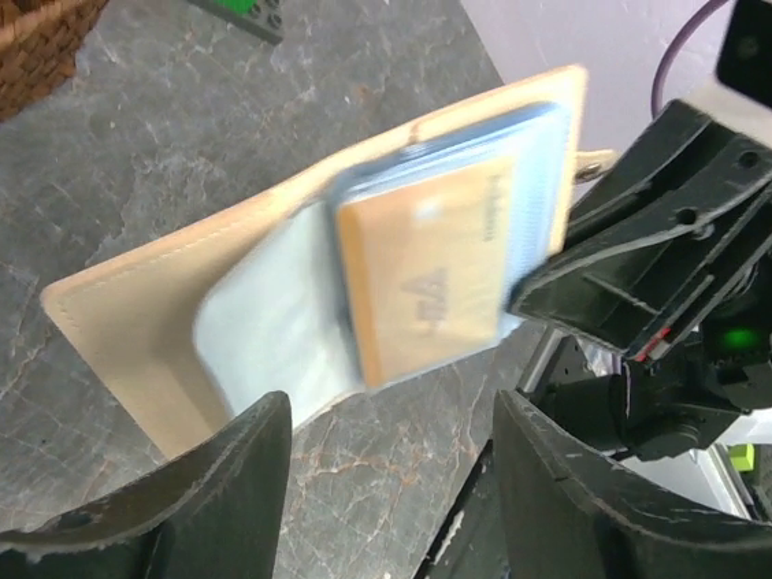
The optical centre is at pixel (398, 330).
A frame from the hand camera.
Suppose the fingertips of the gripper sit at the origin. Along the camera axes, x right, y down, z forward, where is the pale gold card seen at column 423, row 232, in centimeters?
1.0, -4.8, 2.8

